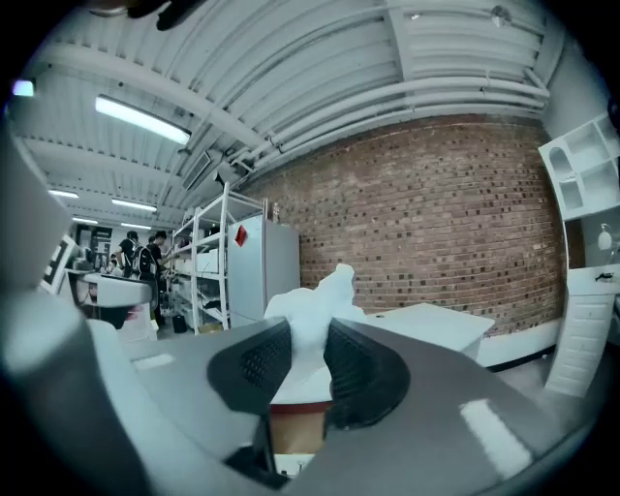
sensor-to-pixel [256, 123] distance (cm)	146
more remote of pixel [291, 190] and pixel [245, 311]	pixel [291, 190]
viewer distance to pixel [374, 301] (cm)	117
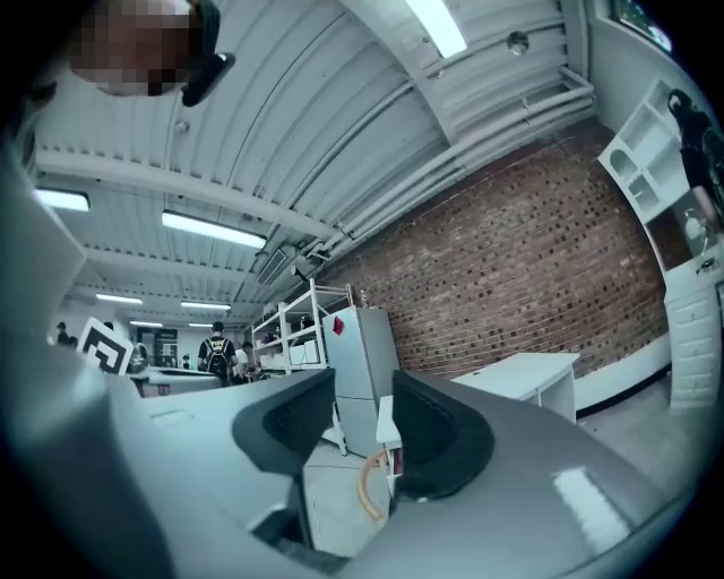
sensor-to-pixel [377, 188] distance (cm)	191
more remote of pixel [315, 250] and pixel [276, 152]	pixel [315, 250]
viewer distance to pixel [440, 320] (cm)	155
